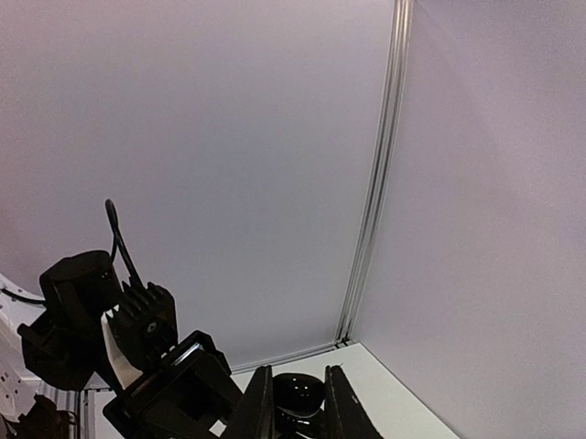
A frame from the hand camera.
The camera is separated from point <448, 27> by 51.7 cm.
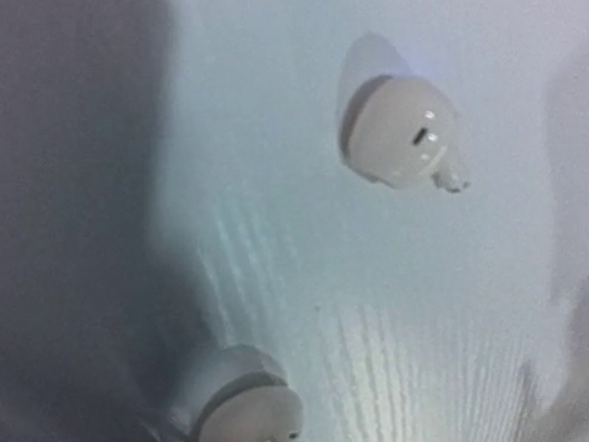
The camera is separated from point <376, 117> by 7.9 cm.
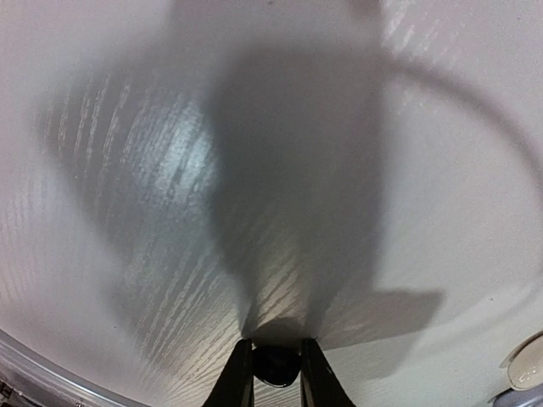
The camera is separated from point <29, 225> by 7.1 cm.
